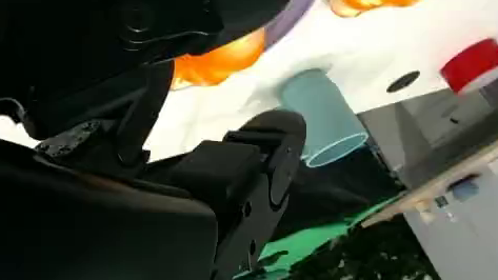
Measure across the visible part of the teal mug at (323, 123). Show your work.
True size ≈ 11.3 cm
Edges: (298, 73), (340, 157)
Size in the image = √((340 - 298)² + (157 - 73)²) = 94 px
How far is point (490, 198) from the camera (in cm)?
194.3
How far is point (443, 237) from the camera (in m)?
2.217
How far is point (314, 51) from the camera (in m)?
0.447
